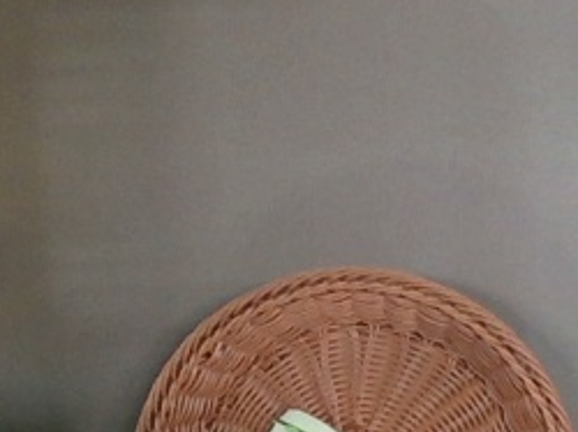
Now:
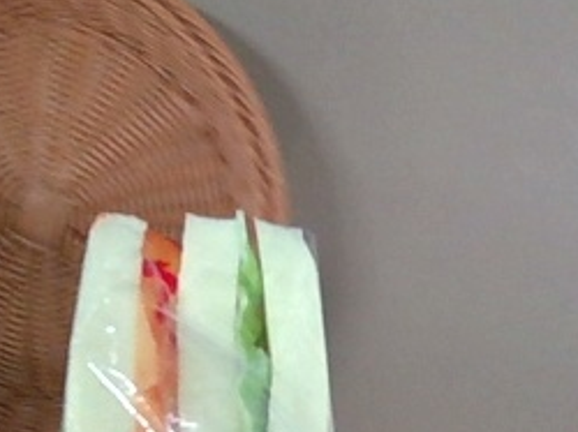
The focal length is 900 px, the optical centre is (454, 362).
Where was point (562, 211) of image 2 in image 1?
out of view
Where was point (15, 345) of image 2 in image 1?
out of view
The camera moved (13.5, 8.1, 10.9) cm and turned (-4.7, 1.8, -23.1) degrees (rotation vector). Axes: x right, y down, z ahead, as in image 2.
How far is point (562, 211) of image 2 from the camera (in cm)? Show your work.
In image 1: out of view, so can't triangulate
Depth ≈ 52.5 cm
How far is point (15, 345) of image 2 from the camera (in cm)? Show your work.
In image 1: out of view, so can't triangulate
Depth ≈ 52.9 cm
